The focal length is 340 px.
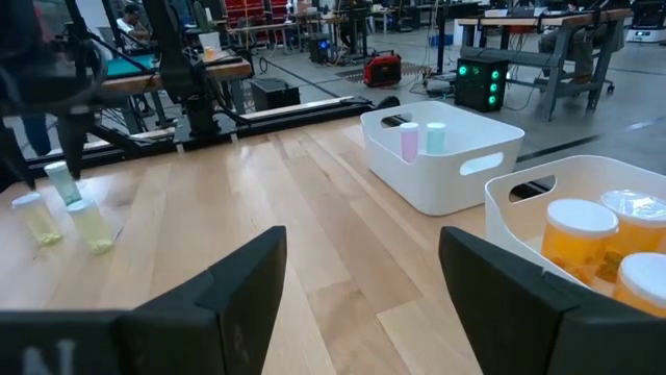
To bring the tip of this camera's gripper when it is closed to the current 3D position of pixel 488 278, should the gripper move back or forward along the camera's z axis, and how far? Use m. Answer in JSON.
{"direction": "back", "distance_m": 0.032}

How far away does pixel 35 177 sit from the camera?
0.61 m

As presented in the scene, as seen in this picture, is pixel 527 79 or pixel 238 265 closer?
pixel 238 265

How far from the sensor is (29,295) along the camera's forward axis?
336 mm

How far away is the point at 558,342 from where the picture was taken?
0.186 feet

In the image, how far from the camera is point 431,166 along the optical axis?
359mm

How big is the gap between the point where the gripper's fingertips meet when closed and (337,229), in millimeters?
289

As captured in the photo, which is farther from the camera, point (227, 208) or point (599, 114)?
point (599, 114)

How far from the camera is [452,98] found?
3.14 meters

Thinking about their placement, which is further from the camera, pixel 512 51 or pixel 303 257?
pixel 512 51

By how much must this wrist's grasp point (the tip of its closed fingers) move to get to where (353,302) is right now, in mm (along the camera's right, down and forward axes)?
(8, 81, 187)

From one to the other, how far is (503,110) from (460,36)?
1.03 metres

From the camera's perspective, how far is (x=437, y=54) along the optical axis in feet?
10.97

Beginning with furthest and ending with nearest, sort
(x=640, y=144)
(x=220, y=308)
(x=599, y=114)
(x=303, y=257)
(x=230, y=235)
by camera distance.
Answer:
(x=599, y=114)
(x=640, y=144)
(x=230, y=235)
(x=303, y=257)
(x=220, y=308)

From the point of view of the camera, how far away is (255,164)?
591 mm

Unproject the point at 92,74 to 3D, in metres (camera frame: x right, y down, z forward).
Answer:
(-0.257, -0.122, 0.357)

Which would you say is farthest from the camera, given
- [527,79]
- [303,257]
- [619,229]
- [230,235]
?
[527,79]

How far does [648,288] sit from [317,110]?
683mm

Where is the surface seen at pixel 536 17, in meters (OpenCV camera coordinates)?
(1.342, -1.125, 2.194)

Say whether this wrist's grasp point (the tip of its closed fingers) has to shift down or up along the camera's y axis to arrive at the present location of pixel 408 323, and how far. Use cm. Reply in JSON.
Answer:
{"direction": "down", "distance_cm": 9.0}

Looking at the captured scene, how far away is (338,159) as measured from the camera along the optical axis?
1.884 ft

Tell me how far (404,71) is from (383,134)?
11.789 ft

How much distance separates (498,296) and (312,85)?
138.16 inches

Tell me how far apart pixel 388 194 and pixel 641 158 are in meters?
2.26

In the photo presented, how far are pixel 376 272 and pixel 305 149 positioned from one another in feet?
1.16

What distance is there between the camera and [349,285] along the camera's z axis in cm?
31.4

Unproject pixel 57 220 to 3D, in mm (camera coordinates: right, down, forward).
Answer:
(-385, 44, 469)
